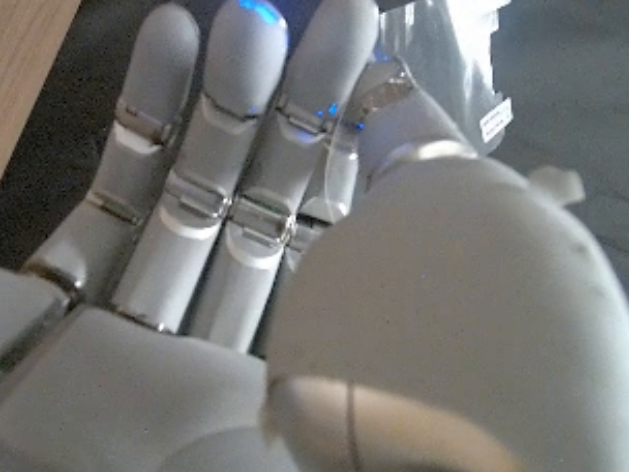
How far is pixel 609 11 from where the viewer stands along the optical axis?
0.681m

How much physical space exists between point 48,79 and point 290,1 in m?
0.291

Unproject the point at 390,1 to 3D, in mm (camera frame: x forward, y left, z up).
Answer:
(583, -89, 269)

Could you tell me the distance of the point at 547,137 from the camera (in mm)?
633

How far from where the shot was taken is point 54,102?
45.7cm

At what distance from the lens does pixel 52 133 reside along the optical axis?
0.450 meters

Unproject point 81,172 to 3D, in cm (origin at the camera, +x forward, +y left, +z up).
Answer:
(45.1, 24.4, 6.1)

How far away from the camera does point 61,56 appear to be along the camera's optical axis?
468mm

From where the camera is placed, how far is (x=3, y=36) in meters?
0.318

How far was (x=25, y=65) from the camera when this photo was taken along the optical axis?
1.220ft

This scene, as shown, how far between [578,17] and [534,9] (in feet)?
0.219

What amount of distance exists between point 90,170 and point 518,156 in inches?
20.21

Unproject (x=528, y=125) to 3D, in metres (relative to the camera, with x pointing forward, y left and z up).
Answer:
(0.625, -0.267, 0.131)

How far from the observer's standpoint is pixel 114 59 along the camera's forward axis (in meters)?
0.487

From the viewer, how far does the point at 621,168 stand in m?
0.668
